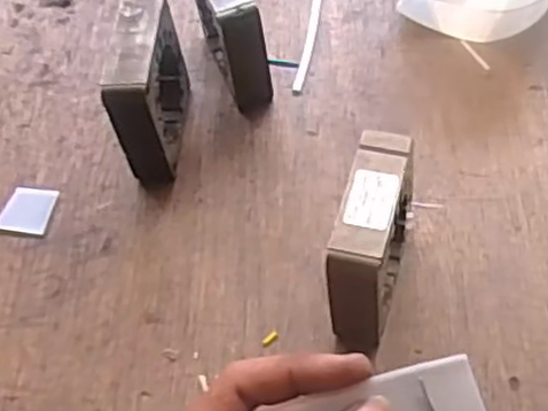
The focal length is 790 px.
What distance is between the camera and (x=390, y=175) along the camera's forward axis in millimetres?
338

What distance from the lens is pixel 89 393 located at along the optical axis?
38.2 cm

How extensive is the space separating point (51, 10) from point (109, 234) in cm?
19.0

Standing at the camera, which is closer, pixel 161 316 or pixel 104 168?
pixel 161 316

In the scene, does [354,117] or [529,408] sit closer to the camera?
[529,408]

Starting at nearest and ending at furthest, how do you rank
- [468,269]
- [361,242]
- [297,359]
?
[297,359], [361,242], [468,269]

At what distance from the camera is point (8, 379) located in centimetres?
39.3

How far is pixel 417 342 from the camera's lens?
0.376 meters

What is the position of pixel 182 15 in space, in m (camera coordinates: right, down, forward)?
(-0.060, -0.126, 0.519)

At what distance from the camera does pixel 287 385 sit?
0.951 ft

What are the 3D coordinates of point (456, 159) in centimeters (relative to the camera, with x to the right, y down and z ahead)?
(10.1, -2.6, 42.9)

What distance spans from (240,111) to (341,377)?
220mm

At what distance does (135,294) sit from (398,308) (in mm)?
132

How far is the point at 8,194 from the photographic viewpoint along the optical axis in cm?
45.1

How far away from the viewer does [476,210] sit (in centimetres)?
41.0

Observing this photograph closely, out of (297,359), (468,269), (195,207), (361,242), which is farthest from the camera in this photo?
(195,207)

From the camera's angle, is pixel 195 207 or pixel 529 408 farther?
pixel 195 207

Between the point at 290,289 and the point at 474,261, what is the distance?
0.306ft

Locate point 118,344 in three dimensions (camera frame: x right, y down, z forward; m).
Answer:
(-0.074, 0.066, 0.394)

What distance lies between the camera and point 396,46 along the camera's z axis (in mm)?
483

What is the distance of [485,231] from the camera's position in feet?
1.320

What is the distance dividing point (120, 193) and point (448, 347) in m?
0.197

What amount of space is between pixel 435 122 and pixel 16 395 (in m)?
0.259
